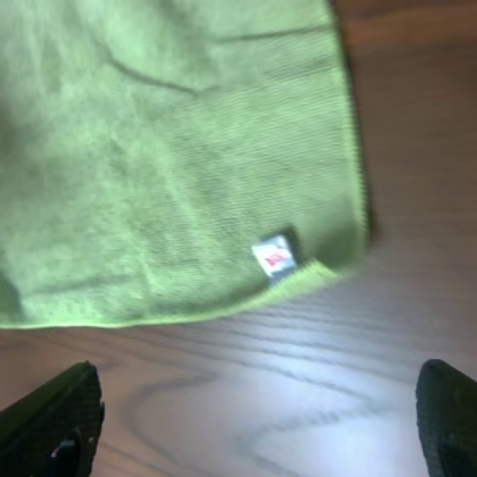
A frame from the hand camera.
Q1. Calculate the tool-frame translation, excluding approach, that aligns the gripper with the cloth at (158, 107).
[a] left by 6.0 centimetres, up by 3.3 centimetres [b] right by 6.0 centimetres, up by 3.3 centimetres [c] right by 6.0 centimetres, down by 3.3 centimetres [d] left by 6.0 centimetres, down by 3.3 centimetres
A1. a

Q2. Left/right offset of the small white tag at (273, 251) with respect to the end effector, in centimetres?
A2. Right by 1.0 centimetres.

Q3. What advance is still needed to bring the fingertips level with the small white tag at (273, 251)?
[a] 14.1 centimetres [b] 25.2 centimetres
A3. a

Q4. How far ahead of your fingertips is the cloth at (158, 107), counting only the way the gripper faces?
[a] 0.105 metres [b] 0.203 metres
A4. b

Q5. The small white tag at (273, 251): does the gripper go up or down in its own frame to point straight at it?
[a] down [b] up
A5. a

